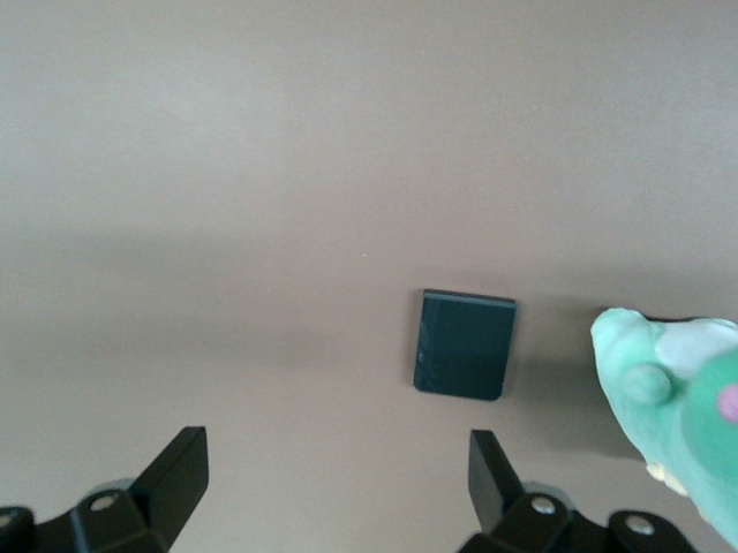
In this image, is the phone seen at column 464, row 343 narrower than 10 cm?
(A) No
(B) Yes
(B) Yes
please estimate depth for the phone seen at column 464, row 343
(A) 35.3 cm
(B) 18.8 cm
(A) 35.3 cm
